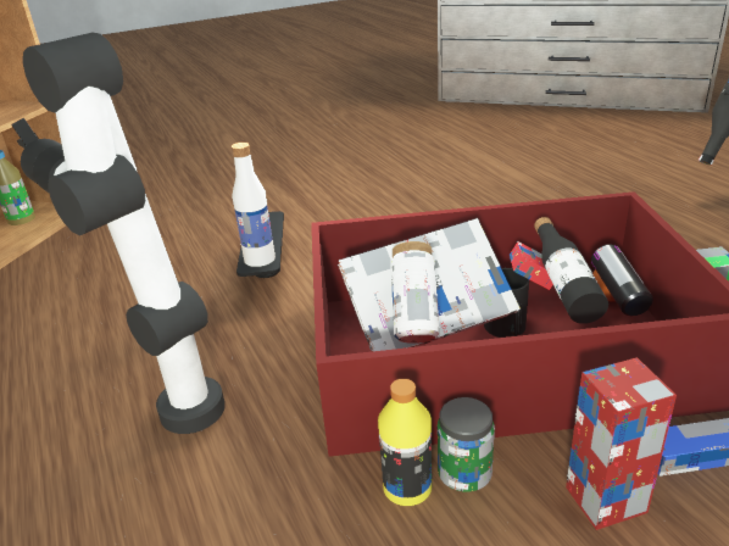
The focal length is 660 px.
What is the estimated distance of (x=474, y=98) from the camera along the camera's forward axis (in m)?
2.23

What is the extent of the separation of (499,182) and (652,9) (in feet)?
2.54

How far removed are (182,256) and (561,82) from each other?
1.36 metres

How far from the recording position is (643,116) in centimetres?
203.3

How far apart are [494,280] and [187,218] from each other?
86.6 centimetres

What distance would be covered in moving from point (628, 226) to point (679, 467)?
19.79 inches

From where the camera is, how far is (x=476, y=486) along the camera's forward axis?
2.811ft

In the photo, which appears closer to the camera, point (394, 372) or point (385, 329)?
point (394, 372)

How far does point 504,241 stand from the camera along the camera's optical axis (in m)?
1.23

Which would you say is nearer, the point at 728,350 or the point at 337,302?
the point at 728,350

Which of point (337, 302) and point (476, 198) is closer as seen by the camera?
point (337, 302)

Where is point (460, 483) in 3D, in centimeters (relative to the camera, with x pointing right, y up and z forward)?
(12.4, -27.4, 85.3)

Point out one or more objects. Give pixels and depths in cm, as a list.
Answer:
- bottle (251, 211): 119.0 cm
- box (618, 441): 72.7 cm
- book (457, 278): 106.2 cm
- jar (413, 293): 96.9 cm

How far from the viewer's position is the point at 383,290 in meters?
1.04

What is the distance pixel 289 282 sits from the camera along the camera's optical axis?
1.34 meters

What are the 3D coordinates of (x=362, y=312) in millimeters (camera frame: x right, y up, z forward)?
(-3, -62, 1024)

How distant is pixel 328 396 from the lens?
877 mm

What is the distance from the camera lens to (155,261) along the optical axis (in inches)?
34.55
